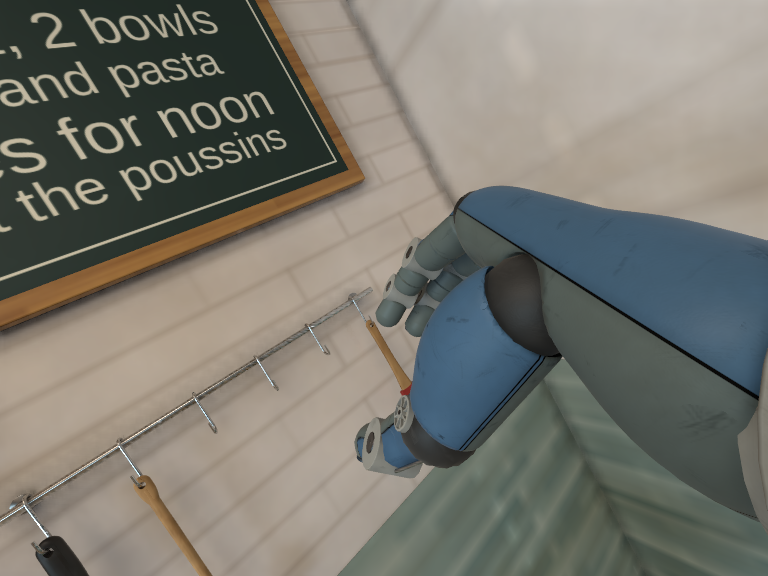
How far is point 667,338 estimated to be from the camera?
66 mm

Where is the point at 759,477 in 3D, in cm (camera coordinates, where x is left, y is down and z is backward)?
(-6.7, 3.4, -5.8)

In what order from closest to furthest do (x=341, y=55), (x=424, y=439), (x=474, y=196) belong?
(x=424, y=439)
(x=474, y=196)
(x=341, y=55)

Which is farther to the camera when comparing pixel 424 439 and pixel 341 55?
pixel 341 55

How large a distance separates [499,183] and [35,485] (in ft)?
3.010

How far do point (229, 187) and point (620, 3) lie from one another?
2.138ft

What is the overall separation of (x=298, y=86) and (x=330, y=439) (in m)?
0.709

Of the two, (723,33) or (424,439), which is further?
(723,33)

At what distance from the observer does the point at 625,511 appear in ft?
2.986

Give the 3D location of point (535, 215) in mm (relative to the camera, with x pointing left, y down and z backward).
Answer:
(-56, -27, -119)

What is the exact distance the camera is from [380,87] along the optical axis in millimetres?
797

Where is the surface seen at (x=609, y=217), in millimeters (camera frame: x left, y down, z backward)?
(-66, -21, -94)

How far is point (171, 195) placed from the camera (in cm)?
52.5

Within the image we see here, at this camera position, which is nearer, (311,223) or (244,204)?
(244,204)

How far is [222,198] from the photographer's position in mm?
561

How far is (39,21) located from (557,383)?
1248mm

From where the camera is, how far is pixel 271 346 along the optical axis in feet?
1.917

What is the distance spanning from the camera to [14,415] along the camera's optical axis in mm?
424

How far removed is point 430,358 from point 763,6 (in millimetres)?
587

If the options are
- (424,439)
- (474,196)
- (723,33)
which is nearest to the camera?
(424,439)

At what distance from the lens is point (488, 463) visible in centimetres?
76.7

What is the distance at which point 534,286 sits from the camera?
10.5 centimetres

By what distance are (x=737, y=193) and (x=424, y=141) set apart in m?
0.588
